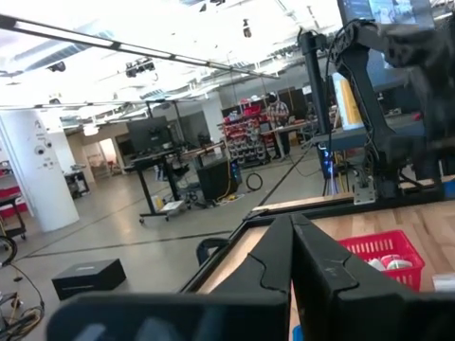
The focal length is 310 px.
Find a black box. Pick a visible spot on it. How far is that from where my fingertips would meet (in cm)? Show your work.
Where the fingertips would meet: at (291, 227), depth ≈ 11.0 cm
Black box: at (94, 276), depth ≈ 255.2 cm
Ahead = object depth − fingertip depth = 255.2 − 11.0 = 244.2 cm
Right of the fingertips ≈ -141.9 cm
Down from the fingertips ≈ 84.2 cm
Total distance = √(ahead² + right² + down²) = √(244.2² + (-141.9)² + 84.2²) = 294.7 cm
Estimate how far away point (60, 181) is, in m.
4.930
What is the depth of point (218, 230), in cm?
334.0
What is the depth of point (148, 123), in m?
3.813
